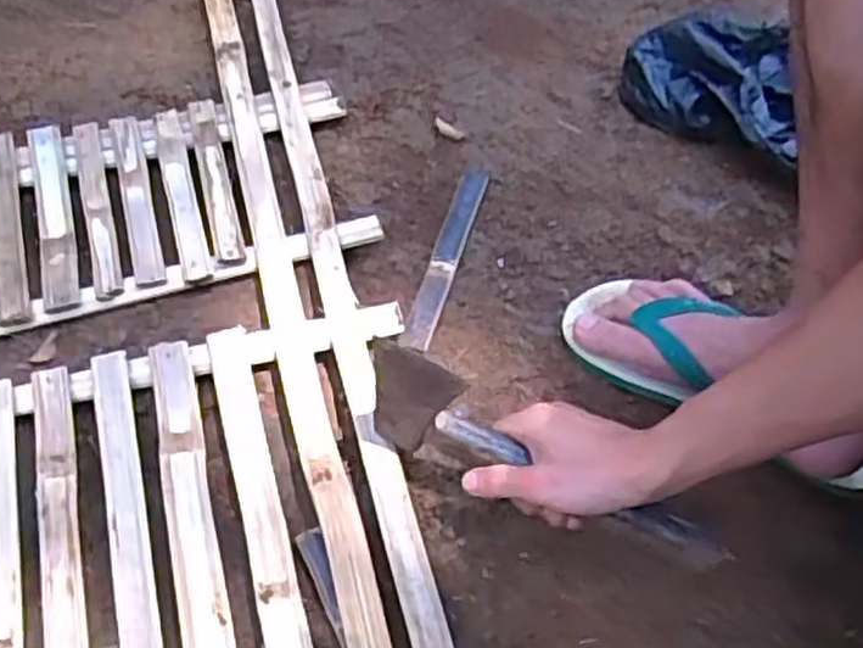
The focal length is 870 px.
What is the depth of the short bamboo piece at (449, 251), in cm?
78.7
